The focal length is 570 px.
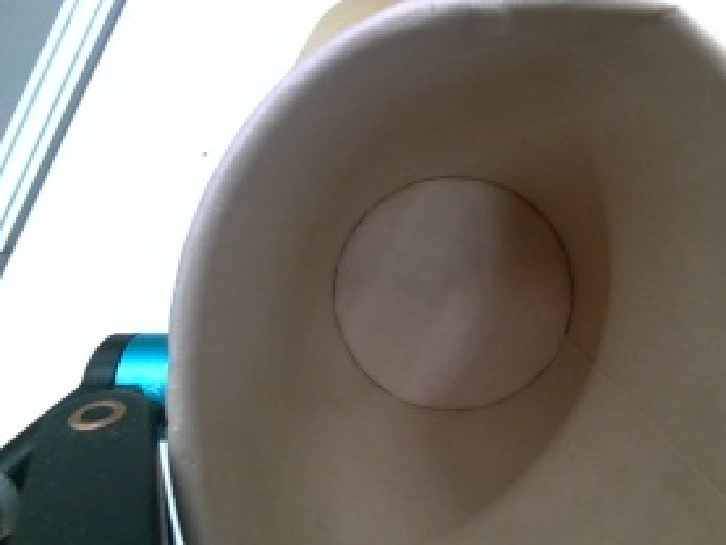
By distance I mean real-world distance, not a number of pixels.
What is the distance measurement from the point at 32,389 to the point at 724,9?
43.7 centimetres

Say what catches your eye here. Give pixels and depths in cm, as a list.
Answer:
- cup (467, 286): 12.6 cm

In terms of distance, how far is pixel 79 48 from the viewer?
104.9 centimetres

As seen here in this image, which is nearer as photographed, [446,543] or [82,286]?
[446,543]

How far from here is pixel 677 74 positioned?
6.1cm

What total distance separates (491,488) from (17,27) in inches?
49.30

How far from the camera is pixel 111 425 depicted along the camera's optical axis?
6.8 cm

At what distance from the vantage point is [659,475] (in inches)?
3.17

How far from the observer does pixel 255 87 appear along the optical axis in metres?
0.32

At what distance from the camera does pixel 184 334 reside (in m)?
0.06

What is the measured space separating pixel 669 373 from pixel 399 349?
0.06 metres

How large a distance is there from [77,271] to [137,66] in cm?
12.4

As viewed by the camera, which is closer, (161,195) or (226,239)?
(226,239)

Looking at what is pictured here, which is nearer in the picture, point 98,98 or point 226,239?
point 226,239

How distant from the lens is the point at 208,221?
0.06 m

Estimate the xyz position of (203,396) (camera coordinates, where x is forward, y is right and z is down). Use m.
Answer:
(0.067, -0.018, 0.014)

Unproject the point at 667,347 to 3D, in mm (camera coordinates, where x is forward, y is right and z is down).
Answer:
(83, 46, 11)

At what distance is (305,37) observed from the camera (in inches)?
12.50
